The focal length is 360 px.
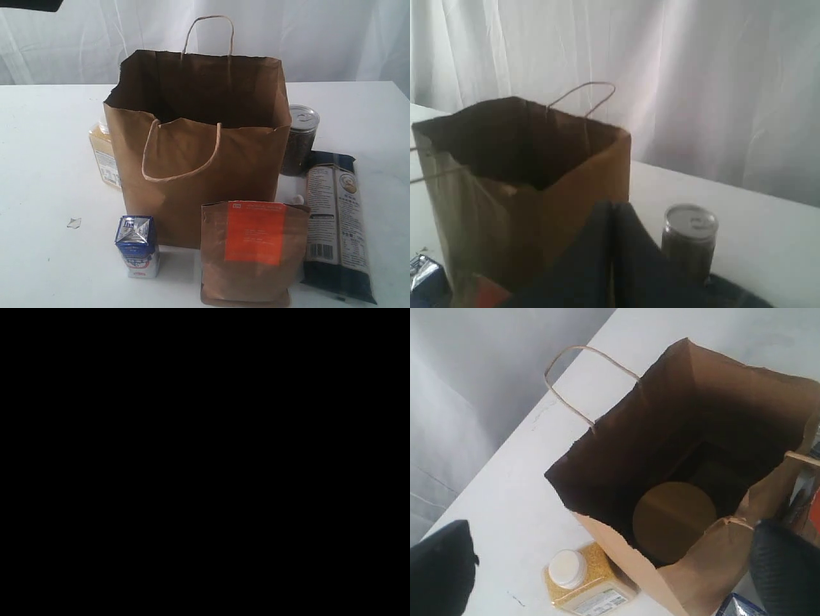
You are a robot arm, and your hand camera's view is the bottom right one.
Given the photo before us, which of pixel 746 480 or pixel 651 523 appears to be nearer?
pixel 651 523

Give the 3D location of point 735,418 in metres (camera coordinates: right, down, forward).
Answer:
(0.149, -0.055, 0.446)

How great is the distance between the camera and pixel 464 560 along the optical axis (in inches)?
4.34

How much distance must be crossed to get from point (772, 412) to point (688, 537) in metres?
0.160

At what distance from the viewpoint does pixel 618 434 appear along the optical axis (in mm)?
387

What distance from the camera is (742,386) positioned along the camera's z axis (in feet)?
1.256

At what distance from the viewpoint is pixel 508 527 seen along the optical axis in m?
0.655

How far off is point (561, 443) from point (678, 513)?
0.379m

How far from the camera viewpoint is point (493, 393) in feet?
2.584

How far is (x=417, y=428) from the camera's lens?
0.701 m

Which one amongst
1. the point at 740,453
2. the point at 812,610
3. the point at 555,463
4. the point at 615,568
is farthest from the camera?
the point at 740,453

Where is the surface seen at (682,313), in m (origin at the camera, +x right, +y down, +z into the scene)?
(0.148, -0.326, 0.780)

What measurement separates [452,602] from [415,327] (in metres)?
0.648

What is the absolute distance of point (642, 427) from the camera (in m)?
0.415

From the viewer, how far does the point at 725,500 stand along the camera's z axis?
55.0cm

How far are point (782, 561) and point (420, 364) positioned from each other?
0.709m

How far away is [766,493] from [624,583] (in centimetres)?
24.5

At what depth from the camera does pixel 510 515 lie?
0.669m

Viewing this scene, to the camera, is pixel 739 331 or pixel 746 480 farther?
pixel 739 331

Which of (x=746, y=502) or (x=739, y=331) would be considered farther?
(x=739, y=331)

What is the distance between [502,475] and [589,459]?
0.409 m

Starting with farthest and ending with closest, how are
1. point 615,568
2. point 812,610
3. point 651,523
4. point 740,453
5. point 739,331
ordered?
point 739,331
point 740,453
point 615,568
point 651,523
point 812,610

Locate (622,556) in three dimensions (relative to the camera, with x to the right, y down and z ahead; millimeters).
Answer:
(7, 87, 334)
